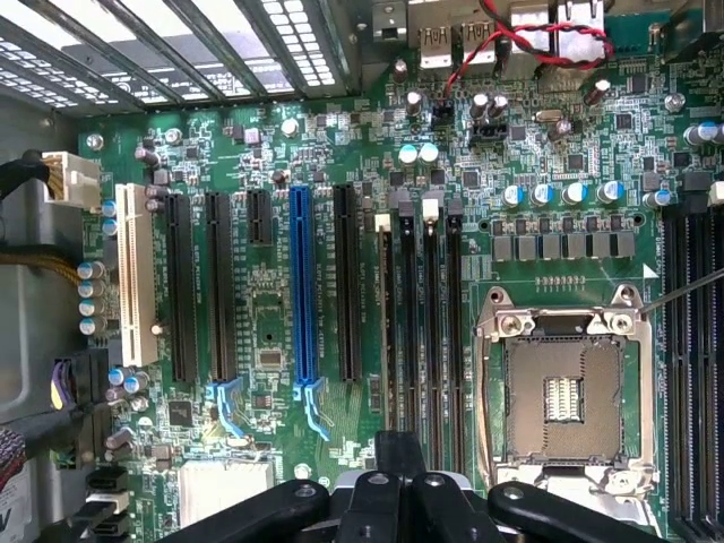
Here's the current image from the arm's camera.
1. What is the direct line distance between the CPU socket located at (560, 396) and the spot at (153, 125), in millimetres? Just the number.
234
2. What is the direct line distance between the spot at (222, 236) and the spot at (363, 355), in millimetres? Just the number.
87
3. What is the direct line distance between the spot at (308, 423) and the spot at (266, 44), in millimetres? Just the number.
165
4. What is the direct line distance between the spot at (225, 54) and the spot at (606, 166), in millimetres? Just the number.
167
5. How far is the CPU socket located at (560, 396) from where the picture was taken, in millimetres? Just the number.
201
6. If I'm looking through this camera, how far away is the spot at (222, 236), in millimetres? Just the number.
210
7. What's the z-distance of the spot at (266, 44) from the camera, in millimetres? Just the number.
158
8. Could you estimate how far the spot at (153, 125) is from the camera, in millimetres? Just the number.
219
